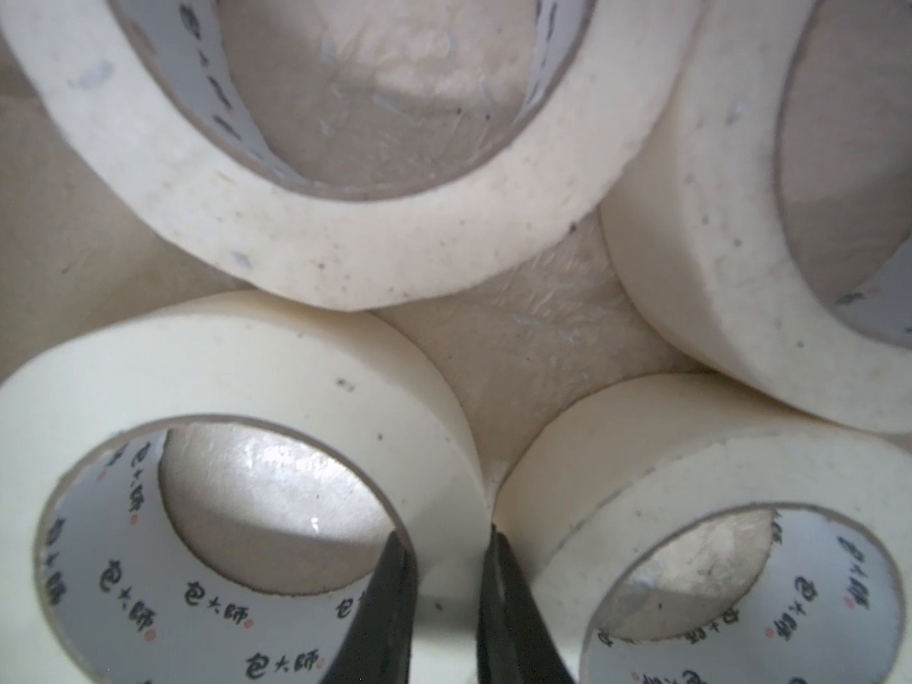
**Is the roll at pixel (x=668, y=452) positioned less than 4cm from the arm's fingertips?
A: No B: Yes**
A

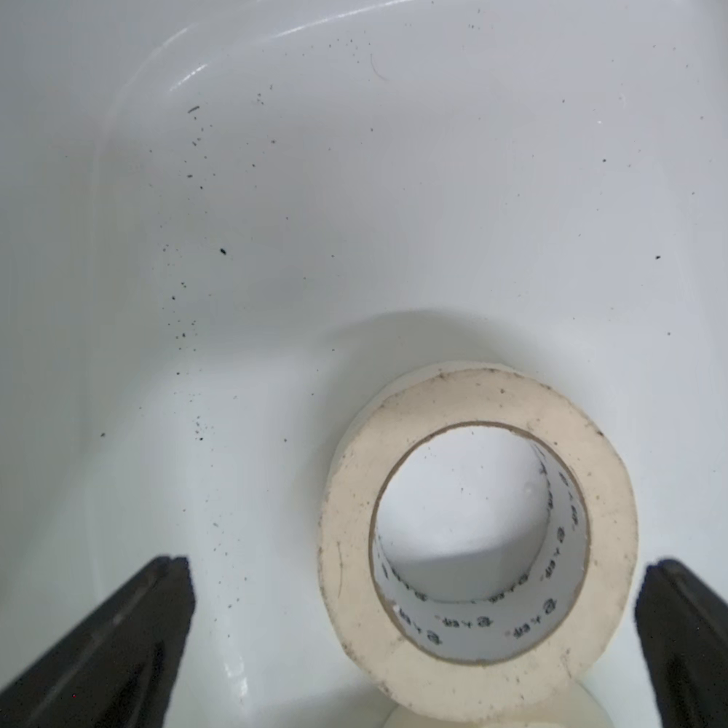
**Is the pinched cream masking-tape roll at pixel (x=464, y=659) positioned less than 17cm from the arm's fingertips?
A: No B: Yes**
B

